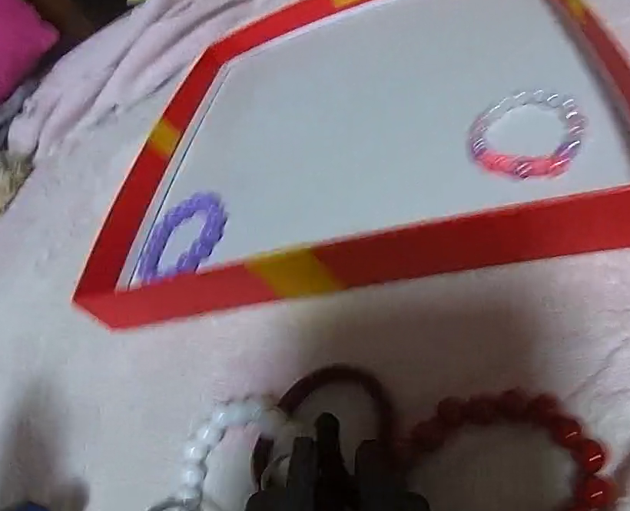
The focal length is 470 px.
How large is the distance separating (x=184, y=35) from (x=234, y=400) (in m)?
0.51

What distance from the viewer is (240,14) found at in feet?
1.75

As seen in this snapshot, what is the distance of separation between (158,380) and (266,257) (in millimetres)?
85

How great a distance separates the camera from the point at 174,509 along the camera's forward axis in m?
0.15

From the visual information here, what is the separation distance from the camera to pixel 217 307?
0.20 m

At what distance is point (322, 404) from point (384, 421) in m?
0.02

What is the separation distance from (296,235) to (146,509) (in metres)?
0.13

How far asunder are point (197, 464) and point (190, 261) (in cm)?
9.9

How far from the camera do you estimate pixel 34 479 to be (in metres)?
0.21

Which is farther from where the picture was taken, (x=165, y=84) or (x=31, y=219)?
(x=165, y=84)

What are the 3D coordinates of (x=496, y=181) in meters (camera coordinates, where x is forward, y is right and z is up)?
(0.170, 0.069, 0.030)

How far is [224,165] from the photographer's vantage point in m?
0.27

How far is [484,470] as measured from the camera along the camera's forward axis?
4.51 inches

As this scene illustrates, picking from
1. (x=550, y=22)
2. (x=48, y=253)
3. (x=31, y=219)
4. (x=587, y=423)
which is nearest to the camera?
(x=587, y=423)

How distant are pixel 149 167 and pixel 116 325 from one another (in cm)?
11.1

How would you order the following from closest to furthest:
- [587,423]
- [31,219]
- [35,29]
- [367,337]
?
[587,423]
[367,337]
[31,219]
[35,29]

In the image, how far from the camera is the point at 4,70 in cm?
68.5

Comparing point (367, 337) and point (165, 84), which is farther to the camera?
point (165, 84)

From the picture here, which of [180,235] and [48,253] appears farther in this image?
[48,253]

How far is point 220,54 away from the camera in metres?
0.38

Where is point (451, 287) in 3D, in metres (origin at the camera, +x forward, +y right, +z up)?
(0.156, 0.046, -0.010)

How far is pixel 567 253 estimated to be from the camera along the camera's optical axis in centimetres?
14.0

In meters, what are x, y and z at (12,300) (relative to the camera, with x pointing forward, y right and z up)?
(0.355, -0.267, -0.029)
